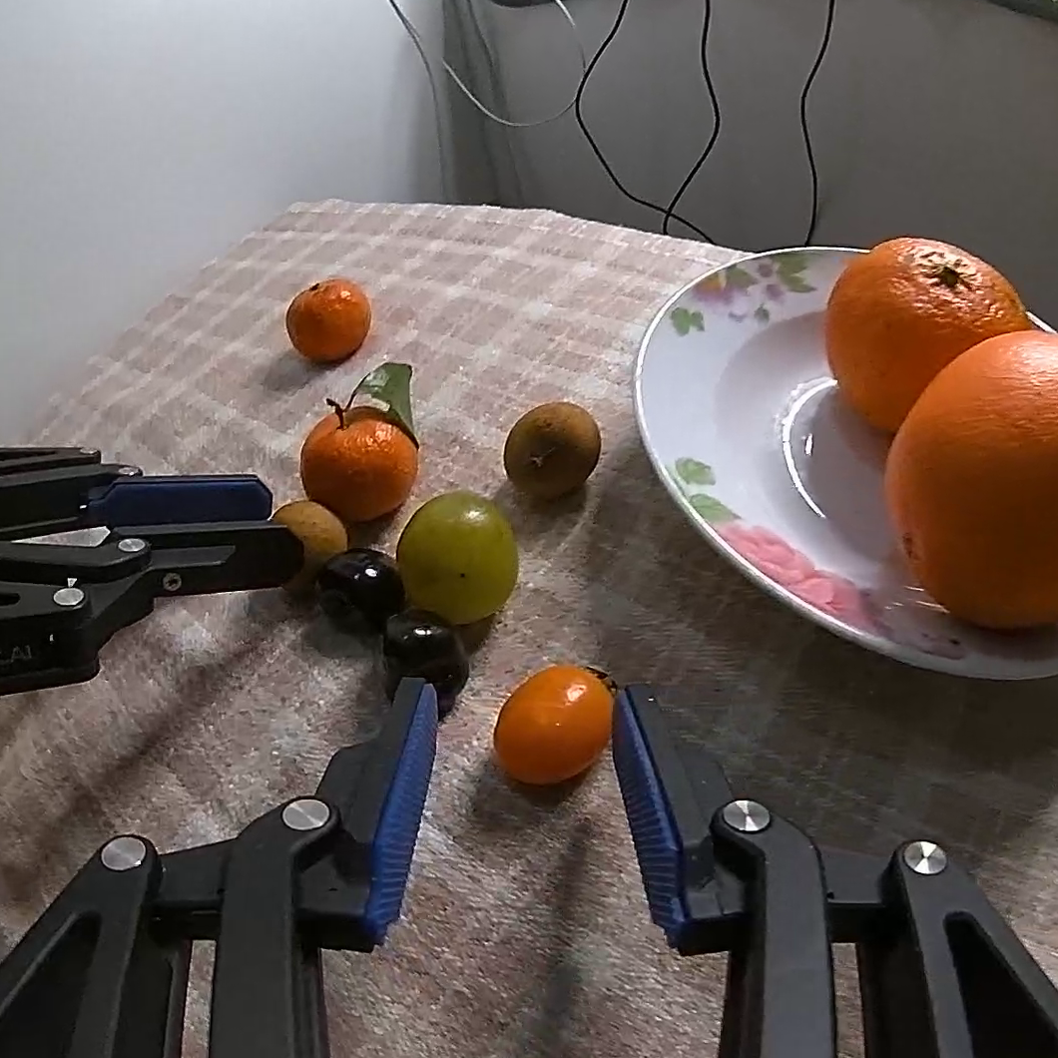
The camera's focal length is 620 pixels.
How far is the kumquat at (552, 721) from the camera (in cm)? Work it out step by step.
Physical size ≈ 2.7 cm
Opposite edges: (552, 665), (552, 787)
Apparent size = 787 − 665 = 122 px
Depth = focal length × physical size ÷ apparent size = 620 × 2.7 ÷ 122 = 13.7 cm
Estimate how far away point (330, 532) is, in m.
0.17
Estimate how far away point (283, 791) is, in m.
0.14
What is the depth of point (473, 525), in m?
0.15
